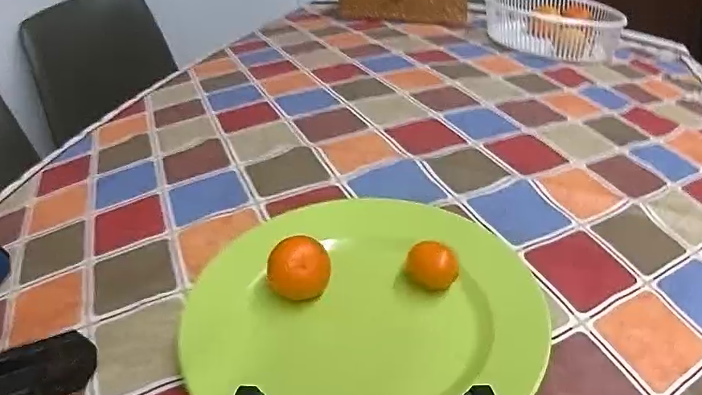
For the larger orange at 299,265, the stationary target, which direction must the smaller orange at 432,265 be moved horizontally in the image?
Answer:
left
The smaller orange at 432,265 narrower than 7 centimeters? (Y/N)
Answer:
Y
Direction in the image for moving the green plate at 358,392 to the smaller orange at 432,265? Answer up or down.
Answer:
up
